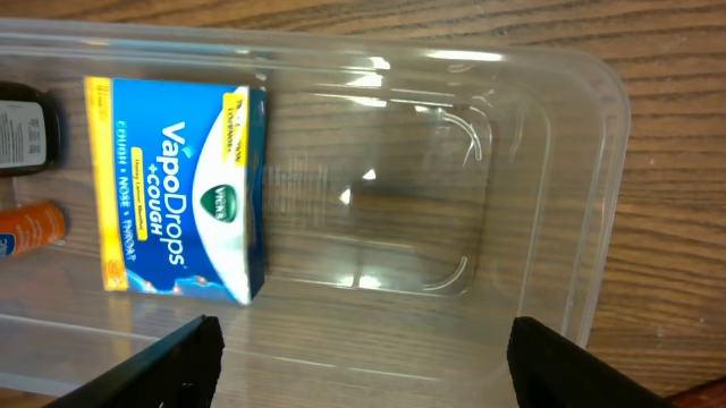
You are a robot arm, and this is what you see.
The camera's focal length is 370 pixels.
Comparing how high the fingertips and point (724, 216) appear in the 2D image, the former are lower.
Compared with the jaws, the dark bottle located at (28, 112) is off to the left.
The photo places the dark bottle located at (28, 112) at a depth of 8 inches.
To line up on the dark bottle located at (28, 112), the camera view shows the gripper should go up.
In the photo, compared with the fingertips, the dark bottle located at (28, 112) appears higher.
